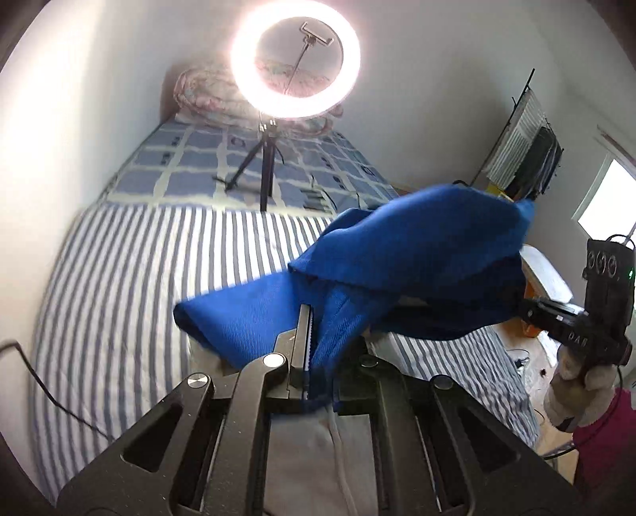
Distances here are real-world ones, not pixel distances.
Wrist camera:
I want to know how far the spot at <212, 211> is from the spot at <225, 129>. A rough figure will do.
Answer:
About 60 centimeters
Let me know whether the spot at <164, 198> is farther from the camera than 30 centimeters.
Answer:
Yep
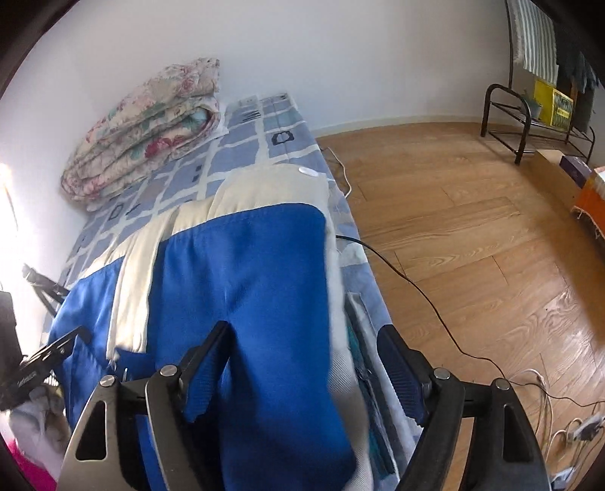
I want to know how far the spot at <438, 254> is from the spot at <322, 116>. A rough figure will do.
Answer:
About 96 centimeters
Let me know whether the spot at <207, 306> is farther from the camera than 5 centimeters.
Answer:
Yep
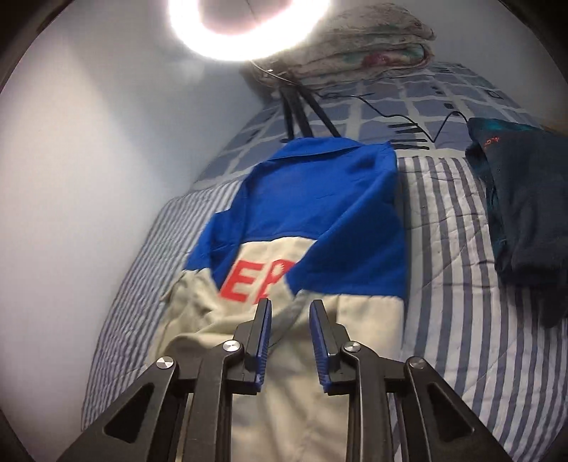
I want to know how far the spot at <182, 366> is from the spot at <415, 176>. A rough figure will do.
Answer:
About 32 centimeters
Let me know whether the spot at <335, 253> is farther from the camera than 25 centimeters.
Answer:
Nope
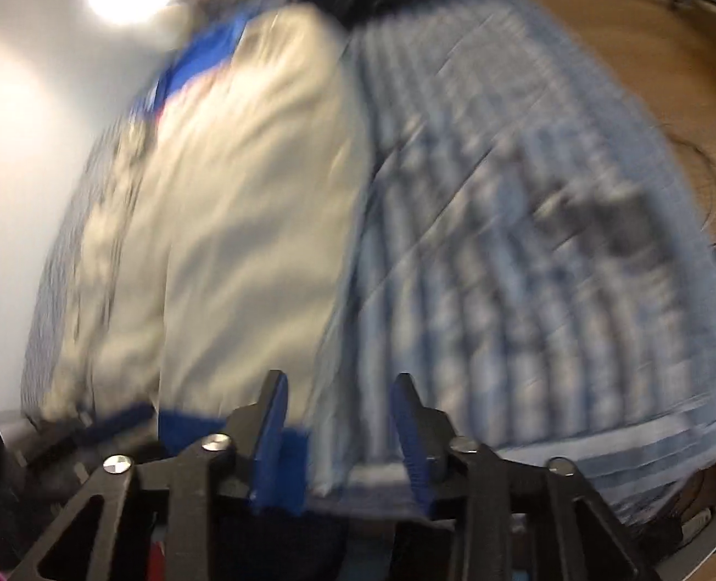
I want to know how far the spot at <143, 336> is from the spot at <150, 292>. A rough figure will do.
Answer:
About 4 centimeters
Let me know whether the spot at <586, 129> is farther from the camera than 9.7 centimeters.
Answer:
Yep
